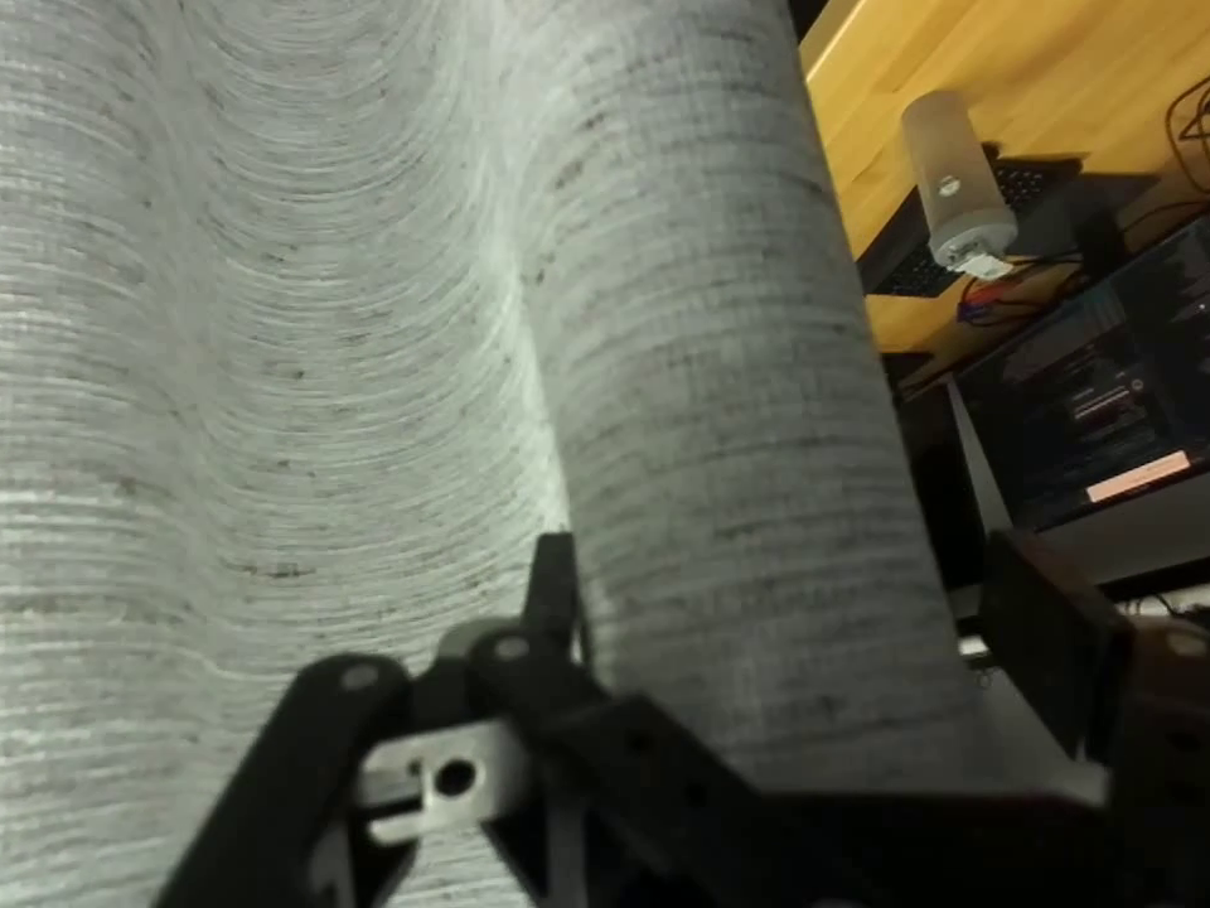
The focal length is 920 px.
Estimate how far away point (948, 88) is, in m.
1.151
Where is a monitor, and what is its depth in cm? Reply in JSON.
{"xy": [1151, 382], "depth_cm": 130.1}
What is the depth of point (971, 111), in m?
1.195
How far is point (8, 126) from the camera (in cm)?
18.1
